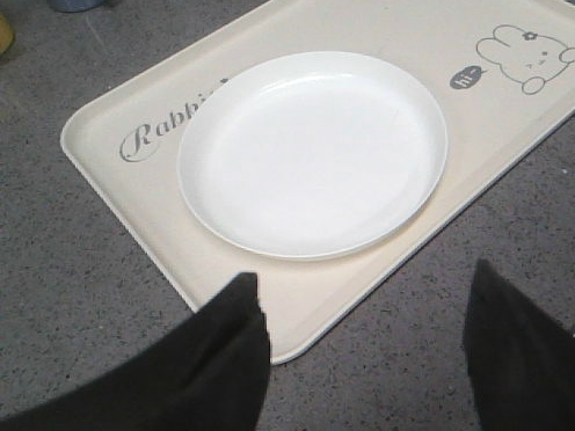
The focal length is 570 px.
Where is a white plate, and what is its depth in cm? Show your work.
Position in the image: (313, 155)
Endpoints: (179, 155), (445, 155)
Size in pixels = 445 - 179 = 266 px
True size ~ 18.1 cm
Depth = focal length * true size / size in pixels = 570 * 18.1 / 266 = 38.8 cm
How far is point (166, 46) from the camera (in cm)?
49.2
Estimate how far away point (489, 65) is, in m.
0.446
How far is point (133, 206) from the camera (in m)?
0.386
